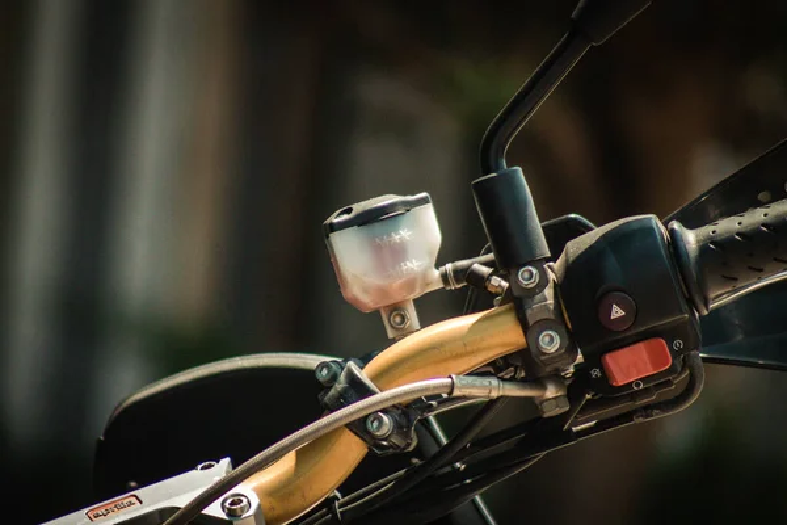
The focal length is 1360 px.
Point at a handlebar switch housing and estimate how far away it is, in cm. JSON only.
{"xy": [642, 309], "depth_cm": 54.7}
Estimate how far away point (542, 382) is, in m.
0.573
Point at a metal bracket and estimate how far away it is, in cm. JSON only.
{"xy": [542, 320], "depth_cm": 56.0}
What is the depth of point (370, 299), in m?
0.601
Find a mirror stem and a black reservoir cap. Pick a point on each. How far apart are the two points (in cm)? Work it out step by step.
Mirror stem: pixel (530, 99), depth ≈ 56.4 cm
Black reservoir cap: pixel (373, 210), depth ≈ 59.2 cm
Offset across the image ≈ 8.0 cm
Depth offset = 59.2 - 56.4 = 2.8 cm
Distance = sqrt(offset across the image^2 + depth offset^2) = sqrt(8.0^2 + 2.8^2) = 8.5 cm
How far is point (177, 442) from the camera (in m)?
0.741
